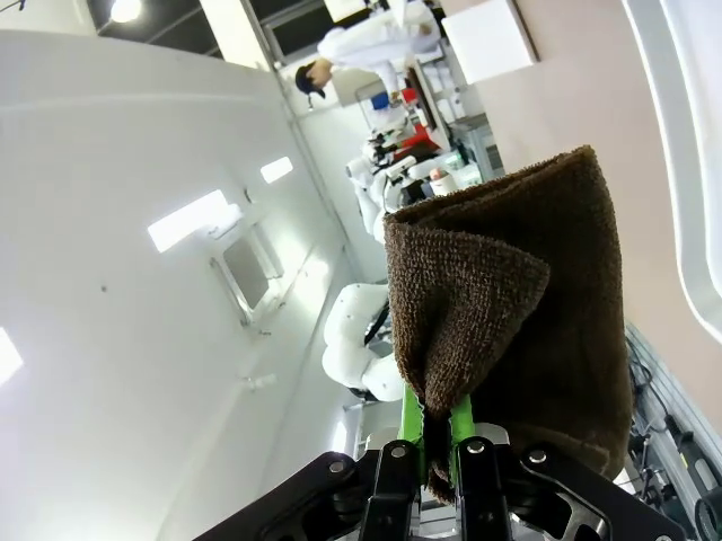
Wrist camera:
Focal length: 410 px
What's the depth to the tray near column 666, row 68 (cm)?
19.9 cm
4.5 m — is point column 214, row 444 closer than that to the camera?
yes
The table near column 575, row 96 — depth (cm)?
39.5 cm
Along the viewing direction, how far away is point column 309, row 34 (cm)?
476.1 cm
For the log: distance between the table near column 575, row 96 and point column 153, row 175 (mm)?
2445 mm
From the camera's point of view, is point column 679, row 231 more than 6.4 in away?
yes
